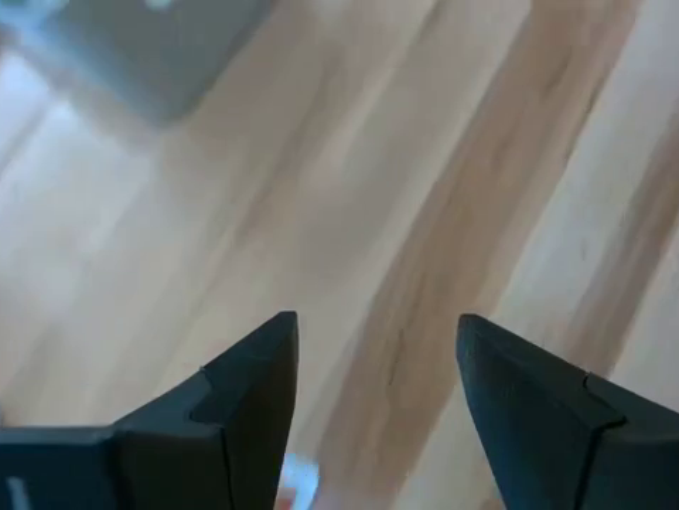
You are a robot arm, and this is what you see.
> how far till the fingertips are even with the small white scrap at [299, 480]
36 mm
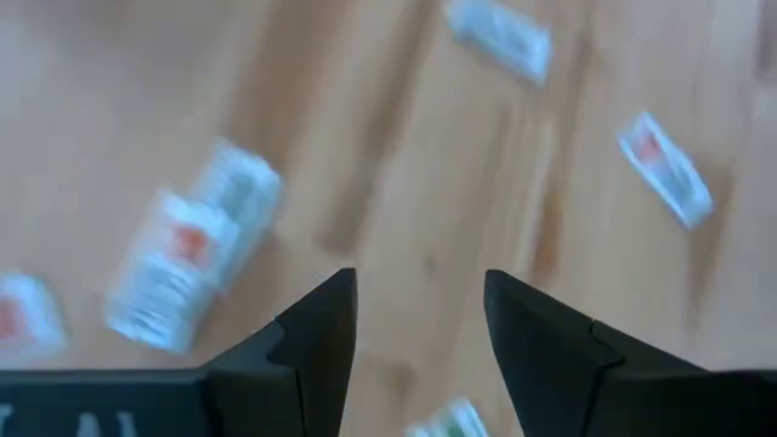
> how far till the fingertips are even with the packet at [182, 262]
64 mm
